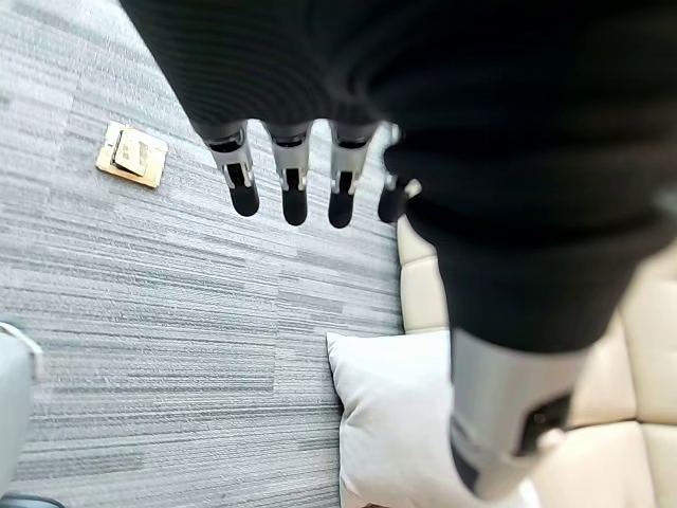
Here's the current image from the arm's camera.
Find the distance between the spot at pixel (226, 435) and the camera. 0.62 m
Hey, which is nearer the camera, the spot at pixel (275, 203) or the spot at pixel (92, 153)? the spot at pixel (92, 153)
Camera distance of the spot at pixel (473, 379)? 0.07 m
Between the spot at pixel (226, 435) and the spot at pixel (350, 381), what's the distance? 0.29 m
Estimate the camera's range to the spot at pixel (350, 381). 0.78 m
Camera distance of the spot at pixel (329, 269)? 0.83 m
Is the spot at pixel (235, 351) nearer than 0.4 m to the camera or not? no
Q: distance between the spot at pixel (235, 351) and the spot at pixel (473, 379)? 0.65 m
